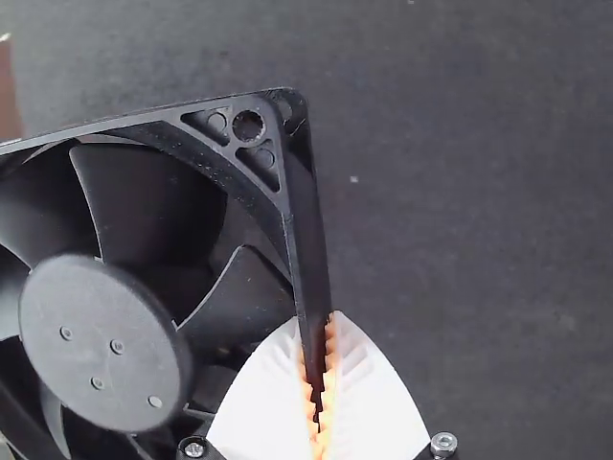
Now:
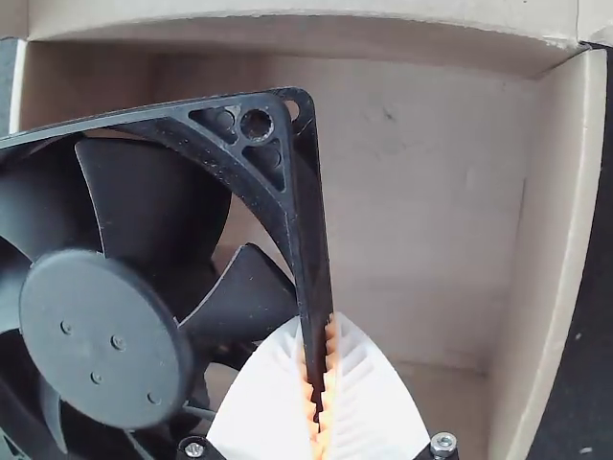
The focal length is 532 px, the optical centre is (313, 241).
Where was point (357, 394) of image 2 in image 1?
moved
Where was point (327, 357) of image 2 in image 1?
moved
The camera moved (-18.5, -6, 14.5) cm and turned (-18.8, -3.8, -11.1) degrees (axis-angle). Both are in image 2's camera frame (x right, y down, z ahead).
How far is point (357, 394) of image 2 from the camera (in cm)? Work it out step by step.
Match in image 1: it moved, so can't triangulate
Depth ≈ 11.7 cm
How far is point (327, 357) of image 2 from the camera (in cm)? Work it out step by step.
Match in image 1: it moved, so can't triangulate
Depth ≈ 13.0 cm
